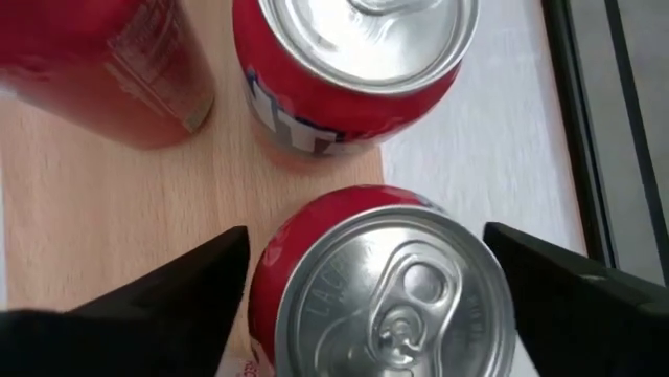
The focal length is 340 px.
Operator: Looking at this photo, what's the depth of the red can at (392, 298) (metres)?
Robot: 0.068 meters
Operator: which of the point at (98, 239) and the point at (608, 279) does the camera see from farther away
Robot: the point at (98, 239)
Operator: At what distance from the camera does the point at (304, 195) appear (metres)?
Robot: 0.189 meters
Operator: Along the viewing direction, how far away is the point at (555, 352) (metres)?
Robot: 0.074 meters
Operator: Camera-to-point at (555, 189) range (metres)?
Robot: 0.388 meters
